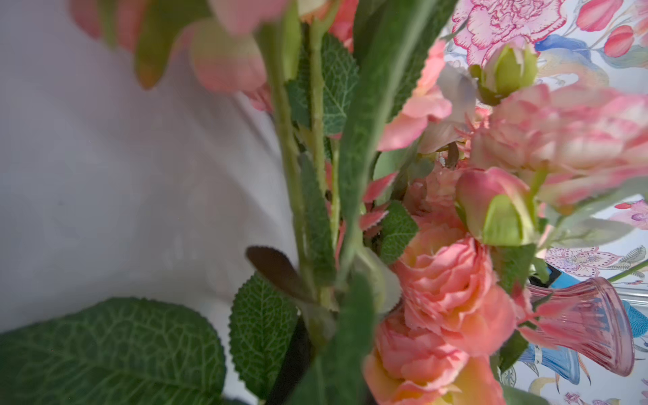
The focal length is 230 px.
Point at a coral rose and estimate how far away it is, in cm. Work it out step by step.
Location: (574, 131)
Edge pixels: (559, 88), (559, 208)
Size in the image = 208 - 88 = 120 px
True size ~ 4.6 cm
Distance = focal length * true size / size in the image = 230 * 4.6 / 120 = 8.8 cm
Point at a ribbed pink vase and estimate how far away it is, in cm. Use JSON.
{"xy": [590, 329], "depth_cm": 25.2}
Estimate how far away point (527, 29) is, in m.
0.33
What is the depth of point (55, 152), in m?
0.07
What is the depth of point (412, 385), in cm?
9.7
